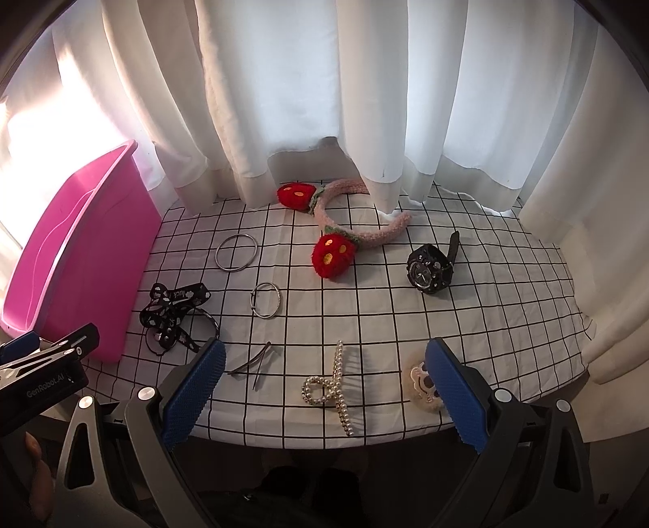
**distance from camera to the tabletop at (467, 321) in cm? Digits only.**
31.5

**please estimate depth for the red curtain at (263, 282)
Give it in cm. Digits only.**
red curtain not visible

**Can you tell how far point (233, 223) is from the camera in cm? Digits only.**
41.3

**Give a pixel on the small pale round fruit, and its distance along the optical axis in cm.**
not found

**From where this photo was taken, how far away is point (435, 455) in cm? Digits only.**
77.4

